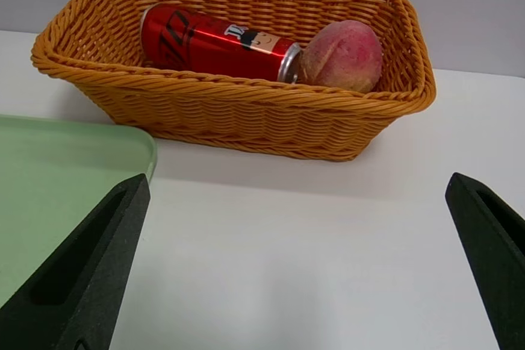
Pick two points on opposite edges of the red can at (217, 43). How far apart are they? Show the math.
Physical span ≈ 15.5 cm
Opposite edges: (141, 33), (300, 54)
Apparent span = √((300 - 141)² + (54 - 33)²) = 160 px
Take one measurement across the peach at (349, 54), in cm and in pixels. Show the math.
Physical span ≈ 6.6 cm
Opposite edges: (306, 48), (381, 59)
Apparent span = √((381 - 306)² + (59 - 48)²) = 76 px
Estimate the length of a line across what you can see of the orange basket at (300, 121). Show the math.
Physical span ≈ 28.5 cm
Opposite edges: (41, 72), (431, 72)
Apparent span = 431 - 41 = 390 px
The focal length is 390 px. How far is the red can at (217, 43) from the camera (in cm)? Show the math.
Depth = focal length × physical span / apparent span = 390 × 15.5 / 160 = 37.8 cm
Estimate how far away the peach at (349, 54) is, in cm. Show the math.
Depth = focal length × physical span / apparent span = 390 × 6.6 / 76 = 33.9 cm
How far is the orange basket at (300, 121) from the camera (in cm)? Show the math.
Depth = focal length × physical span / apparent span = 390 × 28.5 / 390 = 28.5 cm
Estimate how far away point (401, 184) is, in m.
0.35
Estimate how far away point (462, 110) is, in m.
0.42
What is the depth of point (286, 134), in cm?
32.3
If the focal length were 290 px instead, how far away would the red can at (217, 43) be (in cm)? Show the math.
Depth = focal length × physical span / apparent span = 290 × 15.5 / 160 = 28.1 cm
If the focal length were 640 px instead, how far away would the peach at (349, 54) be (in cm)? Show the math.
Depth = focal length × physical span / apparent span = 640 × 6.6 / 76 = 55.6 cm
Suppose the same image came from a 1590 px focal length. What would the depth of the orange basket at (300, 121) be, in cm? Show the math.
Depth = focal length × physical span / apparent span = 1590 × 28.5 / 390 = 116.2 cm
